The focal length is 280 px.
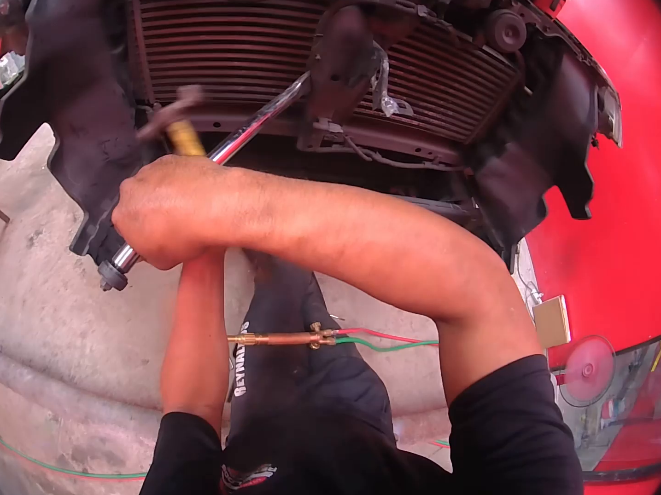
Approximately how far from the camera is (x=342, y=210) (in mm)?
184

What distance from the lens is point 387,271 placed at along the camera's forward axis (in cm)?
19.1

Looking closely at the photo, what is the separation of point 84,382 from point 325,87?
3.911ft

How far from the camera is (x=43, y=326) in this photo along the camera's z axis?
2.143 feet

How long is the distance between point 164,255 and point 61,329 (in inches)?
42.54

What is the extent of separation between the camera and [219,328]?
0.324 meters

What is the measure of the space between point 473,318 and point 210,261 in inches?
10.90

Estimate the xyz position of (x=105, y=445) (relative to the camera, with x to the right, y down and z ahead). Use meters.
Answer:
(-0.767, 0.721, 0.559)

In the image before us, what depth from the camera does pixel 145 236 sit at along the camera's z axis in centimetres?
17.9

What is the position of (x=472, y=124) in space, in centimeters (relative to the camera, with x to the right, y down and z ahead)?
(28.9, -24.1, 47.2)

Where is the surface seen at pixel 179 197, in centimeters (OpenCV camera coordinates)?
(-10.5, -3.5, 17.4)

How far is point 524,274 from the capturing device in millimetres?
1432

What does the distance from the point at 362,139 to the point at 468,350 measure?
1.433ft

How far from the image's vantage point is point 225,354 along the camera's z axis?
33.1cm

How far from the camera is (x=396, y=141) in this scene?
522 mm

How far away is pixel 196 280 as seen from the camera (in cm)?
29.7

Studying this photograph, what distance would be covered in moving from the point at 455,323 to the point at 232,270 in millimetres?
875
